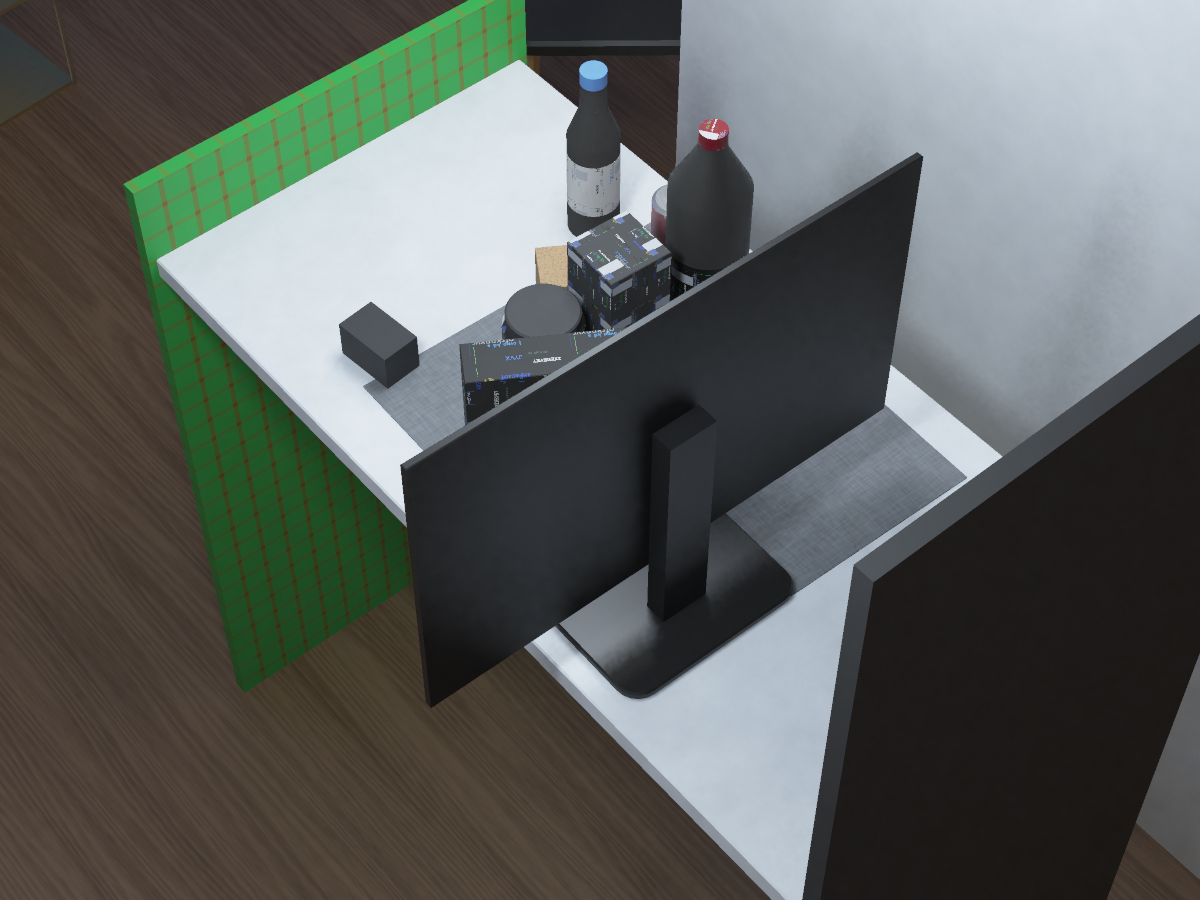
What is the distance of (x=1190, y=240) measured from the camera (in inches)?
94.24

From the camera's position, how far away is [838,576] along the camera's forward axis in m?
2.264

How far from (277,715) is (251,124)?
101.5 centimetres

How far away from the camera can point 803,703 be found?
2.170 metres

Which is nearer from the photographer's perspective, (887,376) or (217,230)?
(887,376)

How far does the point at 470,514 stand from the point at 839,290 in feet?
1.397

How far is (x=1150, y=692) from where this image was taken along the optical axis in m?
2.251

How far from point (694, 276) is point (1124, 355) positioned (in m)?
0.573

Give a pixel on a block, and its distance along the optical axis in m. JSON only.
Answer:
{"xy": [379, 344], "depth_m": 2.393}

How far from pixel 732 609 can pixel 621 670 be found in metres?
0.132

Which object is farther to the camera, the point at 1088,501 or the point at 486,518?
the point at 486,518

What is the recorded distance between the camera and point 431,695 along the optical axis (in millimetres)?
2057

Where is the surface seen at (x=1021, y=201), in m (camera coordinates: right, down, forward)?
(0.485, -0.286, 2.588)

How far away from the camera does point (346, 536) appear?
10.341 ft

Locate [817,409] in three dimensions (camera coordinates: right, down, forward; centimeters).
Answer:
(21.3, -4.0, 220.2)

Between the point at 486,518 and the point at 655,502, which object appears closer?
the point at 486,518

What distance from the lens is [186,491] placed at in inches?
136.09

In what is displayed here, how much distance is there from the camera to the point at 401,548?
10.726 ft
